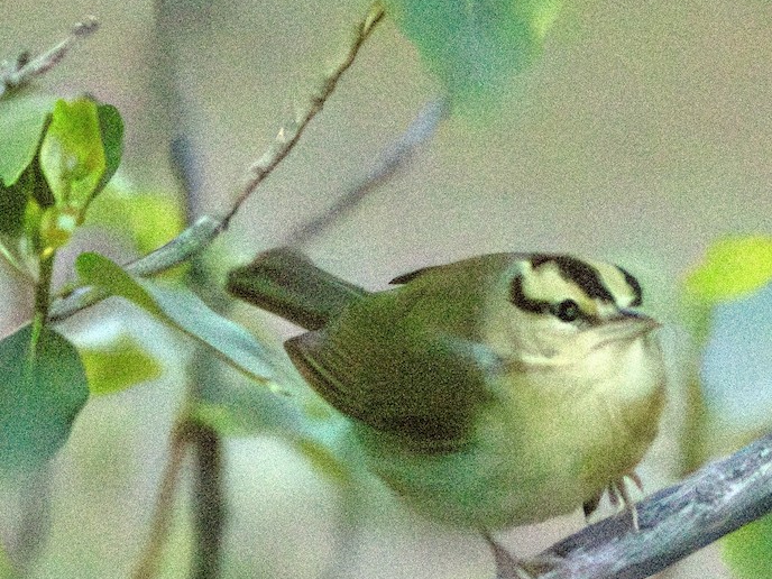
How wide should I open the fingers to get around the small bird in inches?
About 2.3 in
How much distance separates the camera from the small bird in inches?
About 18.0 in
